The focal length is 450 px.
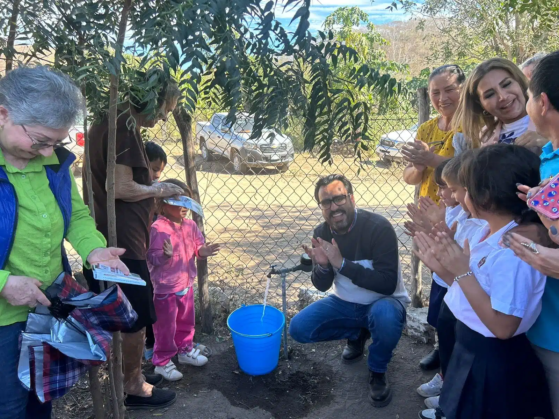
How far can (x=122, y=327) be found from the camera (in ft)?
5.79

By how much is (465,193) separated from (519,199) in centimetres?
31

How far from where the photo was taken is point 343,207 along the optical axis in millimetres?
2836

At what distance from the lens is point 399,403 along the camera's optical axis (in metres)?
2.74

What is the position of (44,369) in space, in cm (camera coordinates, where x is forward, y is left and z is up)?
(162, 85, -58)

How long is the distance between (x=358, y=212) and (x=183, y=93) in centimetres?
133

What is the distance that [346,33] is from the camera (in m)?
6.89

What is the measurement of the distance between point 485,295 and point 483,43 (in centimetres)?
1078

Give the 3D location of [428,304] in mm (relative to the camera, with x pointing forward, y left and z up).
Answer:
(3451, -1144, -727)

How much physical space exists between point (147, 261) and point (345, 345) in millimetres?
1579

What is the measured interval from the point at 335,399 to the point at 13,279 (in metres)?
2.00

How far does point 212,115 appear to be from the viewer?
3041 mm

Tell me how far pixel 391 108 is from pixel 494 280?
243 cm

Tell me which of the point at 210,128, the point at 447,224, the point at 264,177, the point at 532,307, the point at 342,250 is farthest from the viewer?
the point at 264,177

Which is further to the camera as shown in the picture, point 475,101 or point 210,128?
point 210,128

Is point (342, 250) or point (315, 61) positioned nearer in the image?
point (315, 61)

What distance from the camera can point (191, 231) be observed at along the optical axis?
306cm

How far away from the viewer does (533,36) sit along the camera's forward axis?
827 cm

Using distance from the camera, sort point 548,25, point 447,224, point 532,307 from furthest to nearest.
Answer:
point 548,25
point 447,224
point 532,307

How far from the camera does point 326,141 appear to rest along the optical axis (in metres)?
2.07

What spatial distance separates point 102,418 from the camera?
7.16 feet

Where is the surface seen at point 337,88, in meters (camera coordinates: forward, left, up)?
(1.94, -0.25, 0.52)

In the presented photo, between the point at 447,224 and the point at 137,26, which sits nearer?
the point at 137,26
